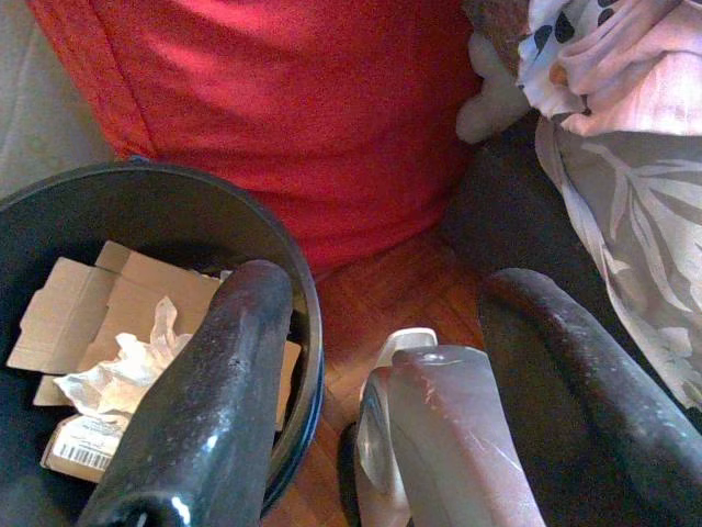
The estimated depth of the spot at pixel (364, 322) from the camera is 62 centimeters.
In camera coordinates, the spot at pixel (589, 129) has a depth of 31 centimeters.
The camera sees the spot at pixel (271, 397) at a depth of 8 centimeters.
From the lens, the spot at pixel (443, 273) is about 66 centimeters away.
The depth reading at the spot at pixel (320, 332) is 31 centimeters.
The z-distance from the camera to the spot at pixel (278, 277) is 9 centimeters.
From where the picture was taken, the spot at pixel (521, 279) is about 9 centimeters away.
